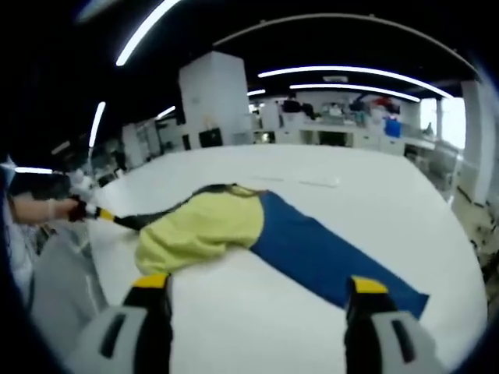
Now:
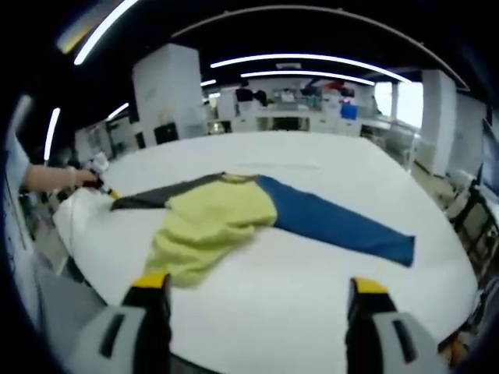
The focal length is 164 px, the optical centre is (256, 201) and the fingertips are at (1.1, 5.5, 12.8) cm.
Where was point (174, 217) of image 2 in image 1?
[164, 219]
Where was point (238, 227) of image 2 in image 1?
[210, 243]
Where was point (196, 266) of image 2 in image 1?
[160, 266]
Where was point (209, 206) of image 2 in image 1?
[198, 216]
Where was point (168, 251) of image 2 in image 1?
[146, 246]
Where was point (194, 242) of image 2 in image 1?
[167, 245]
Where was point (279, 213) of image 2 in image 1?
[261, 236]
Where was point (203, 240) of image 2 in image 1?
[174, 245]
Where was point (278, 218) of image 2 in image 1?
[258, 241]
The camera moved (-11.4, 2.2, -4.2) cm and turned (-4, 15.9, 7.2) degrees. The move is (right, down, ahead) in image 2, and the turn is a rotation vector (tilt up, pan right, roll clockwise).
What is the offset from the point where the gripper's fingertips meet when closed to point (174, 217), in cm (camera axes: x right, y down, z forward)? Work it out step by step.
Same point in image 1: (164, 219)
Lens distortion: too large to triangulate
Estimated depth ≈ 28.8 cm
Right of the camera ≈ -15.9 cm
Down from the camera ≈ 3.2 cm
From the fingertips = (right, down, depth) - fingertips = (-15.9, 3.2, 28.8) - (1.1, 5.5, 12.8) = (-17.0, -2.3, 16.0) cm
Between the fingers? no
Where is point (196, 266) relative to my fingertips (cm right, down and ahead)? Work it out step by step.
Same point in image 1: (160, 266)
Lens distortion: too large to triangulate
Estimated depth ≈ 23.2 cm
Right of the camera ≈ -9.4 cm
Down from the camera ≈ 10.4 cm
From the fingertips = (right, down, depth) - fingertips = (-9.4, 10.4, 23.2) - (1.1, 5.5, 12.8) = (-10.5, 4.9, 10.4) cm
Between the fingers? no
